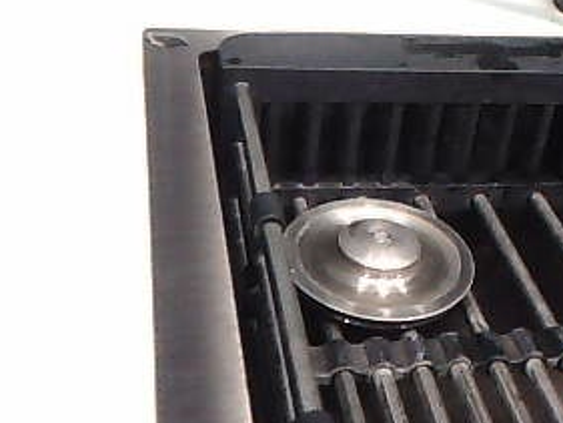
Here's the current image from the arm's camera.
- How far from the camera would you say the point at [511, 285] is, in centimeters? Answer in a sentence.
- Relative to the camera, the point at [511, 285] sits at a depth of 42.6 centimeters.
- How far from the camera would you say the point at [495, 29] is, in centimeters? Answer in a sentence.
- Relative to the camera, the point at [495, 29] sits at a depth of 48.8 centimeters.
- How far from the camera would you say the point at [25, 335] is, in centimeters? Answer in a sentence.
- Relative to the camera, the point at [25, 335] sits at a depth of 26.9 centimeters.
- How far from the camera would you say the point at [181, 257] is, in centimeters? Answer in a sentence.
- Relative to the camera, the point at [181, 257] sits at a depth of 29.8 centimeters.
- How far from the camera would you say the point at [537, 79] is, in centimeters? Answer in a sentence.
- Relative to the camera, the point at [537, 79] sits at a depth of 43.3 centimeters.
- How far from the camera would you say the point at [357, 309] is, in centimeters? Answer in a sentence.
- Relative to the camera, the point at [357, 309] sits at a depth of 37.0 centimeters.
